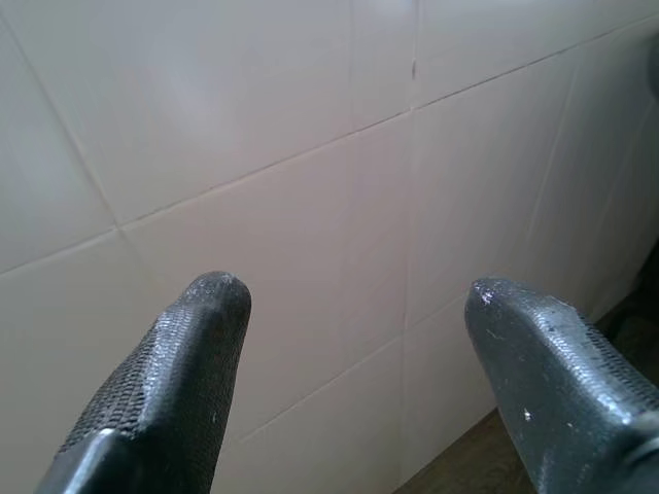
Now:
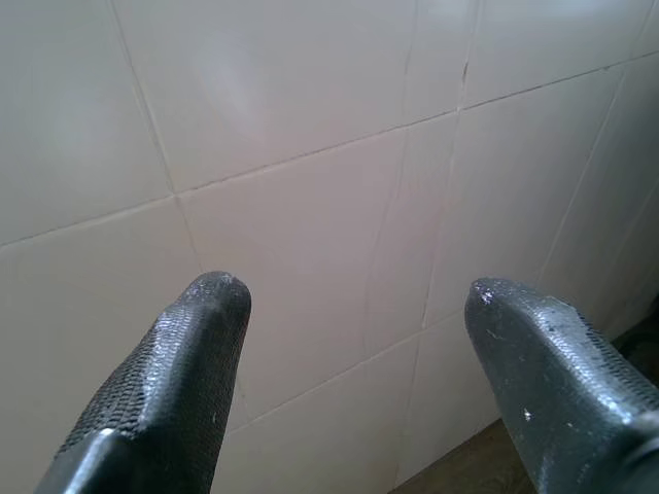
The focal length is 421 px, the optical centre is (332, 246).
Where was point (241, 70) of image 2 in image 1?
[172, 92]
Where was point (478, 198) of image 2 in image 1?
[445, 195]
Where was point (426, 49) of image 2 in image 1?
[370, 52]
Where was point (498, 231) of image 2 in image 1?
[471, 225]
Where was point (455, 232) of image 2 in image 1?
[426, 231]
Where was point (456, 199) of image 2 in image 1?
[422, 198]
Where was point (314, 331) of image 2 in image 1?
[291, 347]
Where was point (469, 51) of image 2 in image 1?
[415, 50]
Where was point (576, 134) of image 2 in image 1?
[538, 121]
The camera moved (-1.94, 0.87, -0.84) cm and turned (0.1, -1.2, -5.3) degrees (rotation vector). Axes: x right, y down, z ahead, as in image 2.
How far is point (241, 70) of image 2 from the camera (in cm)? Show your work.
Match in image 1: (172, 92)
Lens distortion: small
Without the rotation = (172, 92) rotated by (-0.1, 1.2, 5.3) degrees = (197, 80)
Shift in x = 197 - 241 = -44 px
Pixels from centre = 197 - 332 = -135 px
Depth = (focal length * move right - pixels from centre * move ahead) / shift = (421 * (-1.94) - (-135) * (-0.84)) / (-44) = (-816.74 - 113.4) / (-44) = -930.14 / (-44) = 21.1 cm
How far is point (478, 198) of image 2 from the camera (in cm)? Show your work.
Match in image 1: (445, 195)
Lens distortion: small
Without the rotation = (445, 195) rotated by (-0.1, 1.2, 5.3) degrees = (459, 207)
Shift in x = 459 - 478 = -19 px
Pixels from centre = 459 - 332 = 127 px
Depth = (focal length * move right - pixels from centre * move ahead) / shift = (421 * (-1.94) - 127 * (-0.84)) / (-19) = (-816.74 - (-106.68)) / (-19) = -710.06 / (-19) = 37.4 cm
